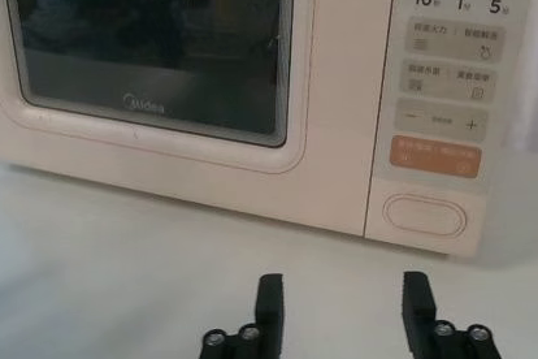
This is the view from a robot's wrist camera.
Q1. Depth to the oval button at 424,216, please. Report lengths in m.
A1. Roughly 0.361 m.

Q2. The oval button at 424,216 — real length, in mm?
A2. Somewhere around 58 mm.

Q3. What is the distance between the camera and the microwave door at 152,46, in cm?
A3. 37.2 cm or so.

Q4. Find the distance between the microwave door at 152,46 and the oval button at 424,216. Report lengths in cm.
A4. 23.0 cm

